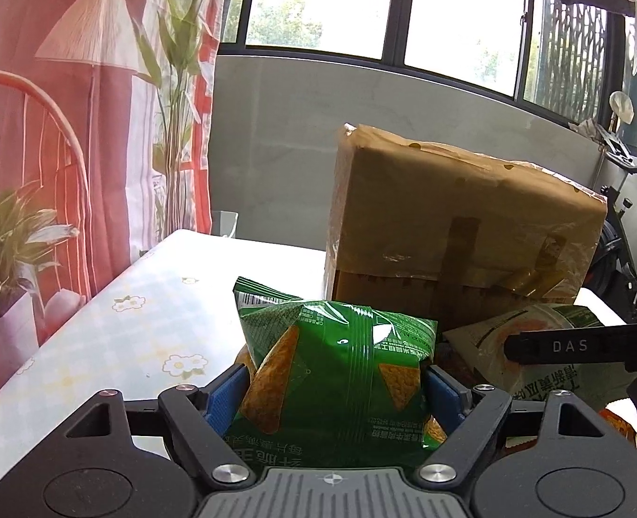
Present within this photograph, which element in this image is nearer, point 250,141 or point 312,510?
point 312,510

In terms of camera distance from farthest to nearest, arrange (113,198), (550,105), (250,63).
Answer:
(550,105) > (250,63) > (113,198)

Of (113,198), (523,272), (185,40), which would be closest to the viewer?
(523,272)

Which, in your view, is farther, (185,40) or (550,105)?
(550,105)

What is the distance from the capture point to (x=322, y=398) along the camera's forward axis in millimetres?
117

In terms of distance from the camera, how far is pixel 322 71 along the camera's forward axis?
1.399m

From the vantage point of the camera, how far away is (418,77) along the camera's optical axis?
1516 mm

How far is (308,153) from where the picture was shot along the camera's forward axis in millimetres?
1541

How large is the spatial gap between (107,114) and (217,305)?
325 mm

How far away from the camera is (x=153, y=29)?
18.12 inches

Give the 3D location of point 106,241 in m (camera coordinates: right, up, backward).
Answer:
(-0.334, 0.034, -0.483)

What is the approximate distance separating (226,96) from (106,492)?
1.609m

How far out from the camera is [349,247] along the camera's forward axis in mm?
320

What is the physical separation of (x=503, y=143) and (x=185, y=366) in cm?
179.2

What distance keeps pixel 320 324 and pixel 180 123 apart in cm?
68.4

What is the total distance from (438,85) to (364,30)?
0.450 m

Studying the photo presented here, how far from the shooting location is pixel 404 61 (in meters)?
1.515

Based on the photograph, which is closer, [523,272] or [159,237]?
[523,272]

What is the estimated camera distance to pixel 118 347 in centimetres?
32.3

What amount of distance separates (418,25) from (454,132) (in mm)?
594

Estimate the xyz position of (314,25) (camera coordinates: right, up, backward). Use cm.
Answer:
(-3.1, 112.3, -142.2)

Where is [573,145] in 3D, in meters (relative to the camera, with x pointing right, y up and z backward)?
(1.439, 0.687, -1.551)

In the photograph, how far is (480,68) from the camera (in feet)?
5.018
